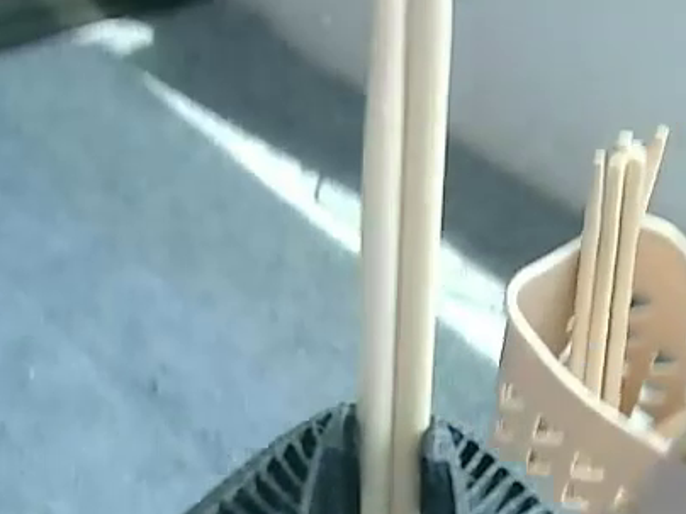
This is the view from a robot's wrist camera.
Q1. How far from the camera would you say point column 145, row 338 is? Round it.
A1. 0.42 metres

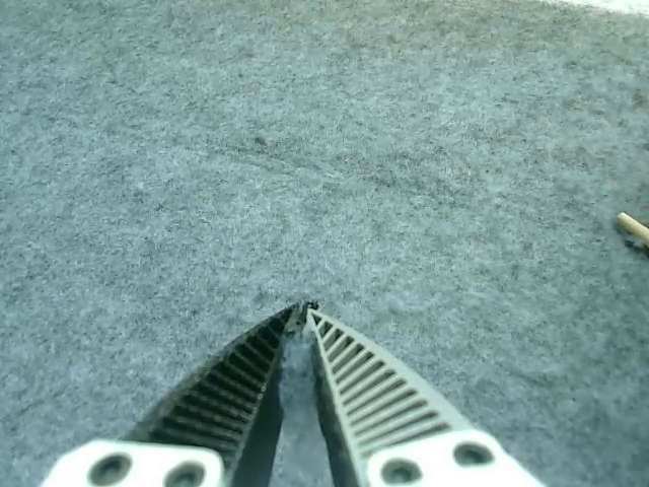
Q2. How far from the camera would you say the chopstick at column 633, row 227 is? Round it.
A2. 0.18 metres

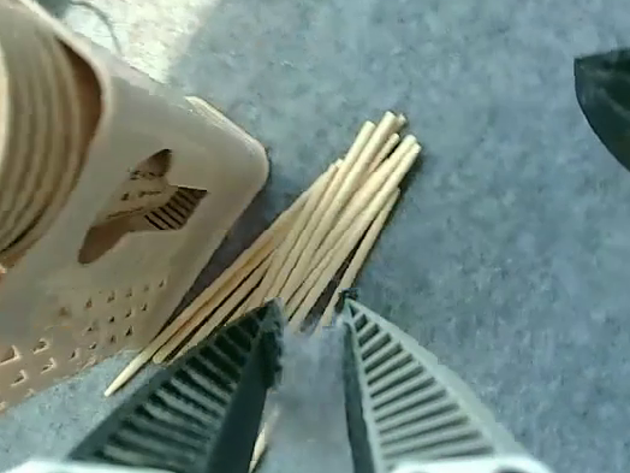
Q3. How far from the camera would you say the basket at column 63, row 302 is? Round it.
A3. 0.19 metres

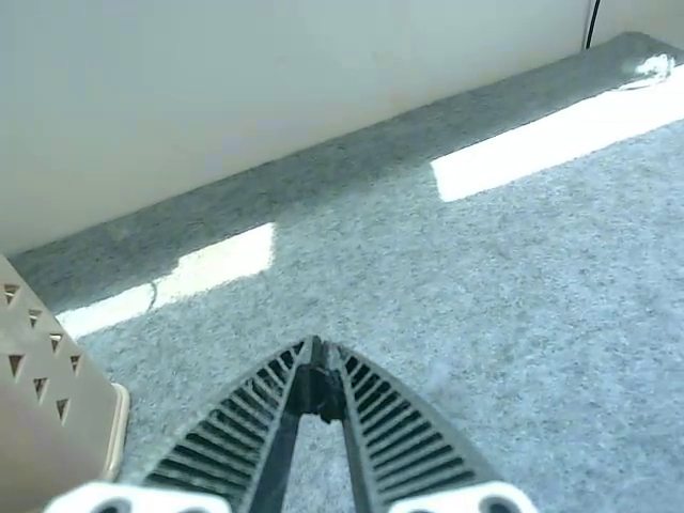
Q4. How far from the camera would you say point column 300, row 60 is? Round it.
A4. 0.42 metres

